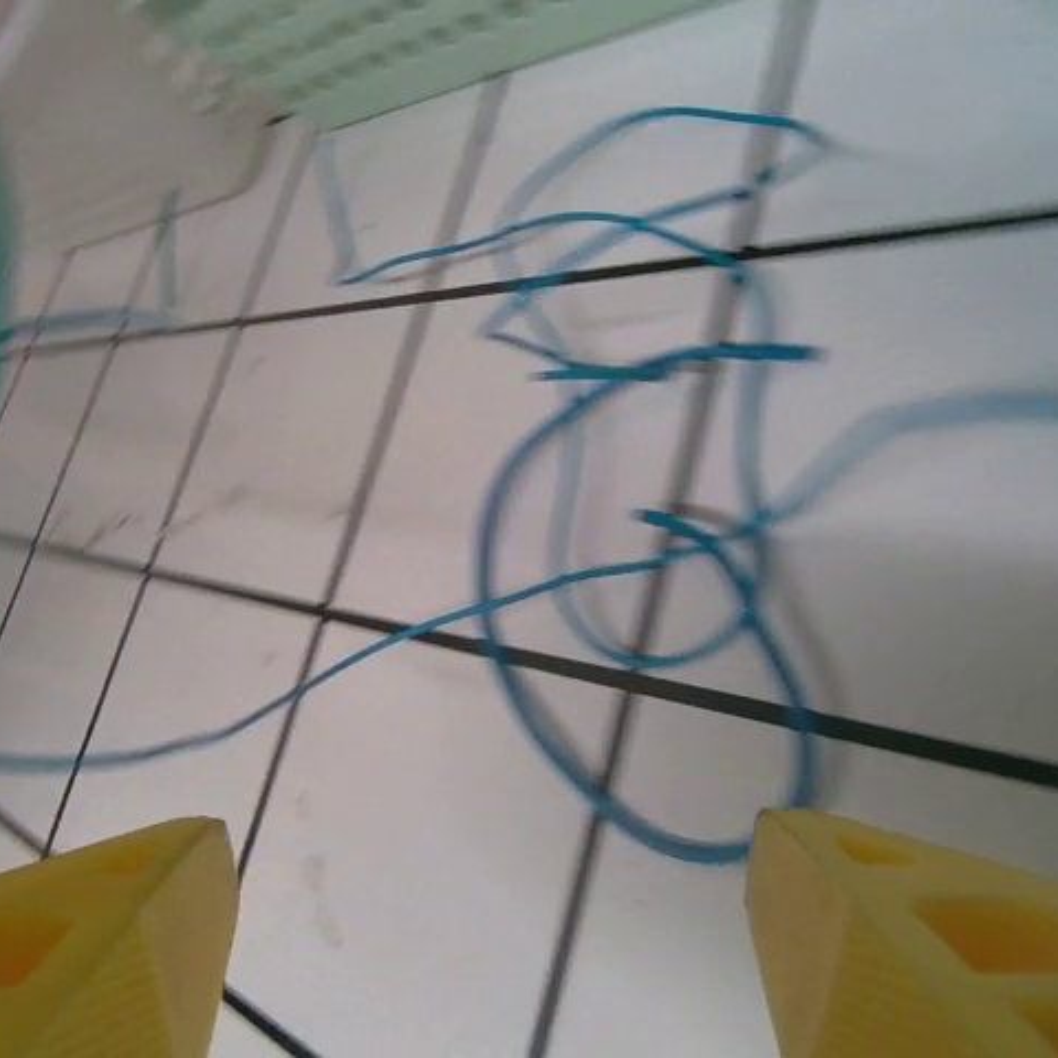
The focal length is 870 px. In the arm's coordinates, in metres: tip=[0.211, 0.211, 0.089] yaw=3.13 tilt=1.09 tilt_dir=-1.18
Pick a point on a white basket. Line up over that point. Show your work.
White basket: pixel (106, 126)
Where the gripper would land: (768, 908)
Gap right in the image ≈ -0.169 m
Gap up in the image ≈ 0.266 m
Image right, in the arm's axes = (cos(yaw), sin(yaw)) = (cos(3.13), sin(3.13)) = (-1.000, 0.012)
Image up, in the arm's axes = (-sin(yaw), cos(yaw)) = (-0.012, -1.000)
Move = gap right * image right + gap up * image up = -0.169 * (-1.000, 0.012) + 0.266 * (-0.012, -1.000) = (0.166, -0.268) m
Goal = tip + move = (0.211, 0.211) + (0.166, -0.268) = (0.377, -0.057) m
Distance to move = sqrt(0.166^2 + (-0.268)^2) = 0.315 m
Lined up before the move (within 0.02 m)? 0.315 >= 0.02, so no
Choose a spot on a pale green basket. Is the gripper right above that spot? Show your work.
Pale green basket: pixel (342, 60)
Where the gripper would land: (768, 908)
Gap right in the image ≈ -0.083 m
Gap up in the image ≈ 0.264 m
Image right, in the arm's axes = (cos(yaw), sin(yaw)) = (cos(3.13), sin(3.13)) = (-1.000, 0.012)
Image up, in the arm's axes = (-sin(yaw), cos(yaw)) = (-0.012, -1.000)
Move = gap right * image right + gap up * image up = -0.083 * (-1.000, 0.012) + 0.264 * (-0.012, -1.000) = (0.080, -0.265) m
Goal = tip + move = (0.211, 0.211) + (0.080, -0.265) = (0.291, -0.054) m
Distance to move = sqrt(0.080^2 + (-0.265)^2) = 0.277 m
Lined up (within 0.02 m)? 0.277 >= 0.02, so no
